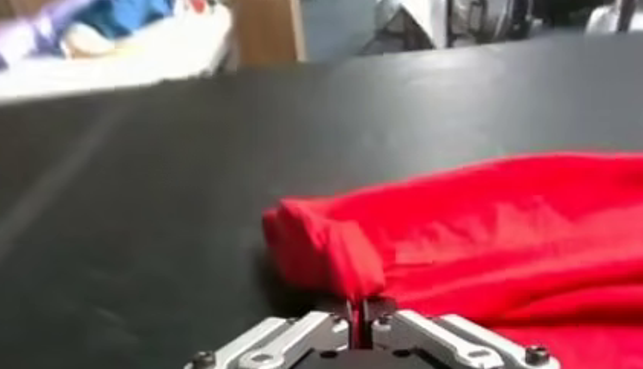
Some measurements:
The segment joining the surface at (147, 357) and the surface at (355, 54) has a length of 128.8 in.
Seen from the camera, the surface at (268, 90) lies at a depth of 20.7 in.
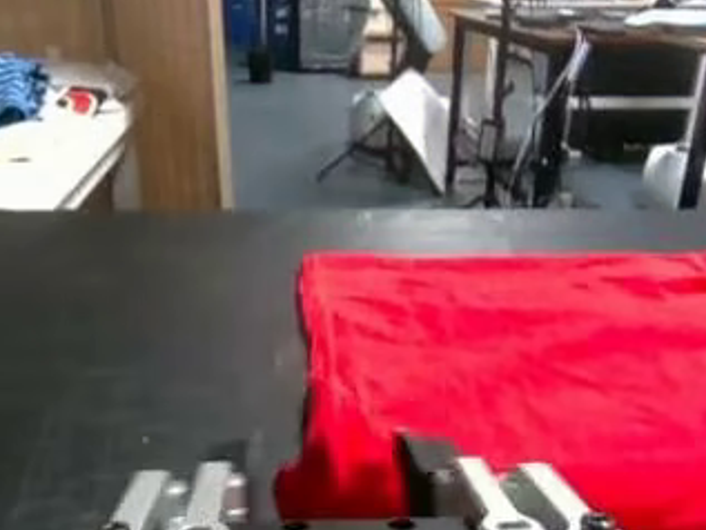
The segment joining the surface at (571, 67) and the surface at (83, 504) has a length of 80.2 in.
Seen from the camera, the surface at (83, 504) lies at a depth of 10.4 in.
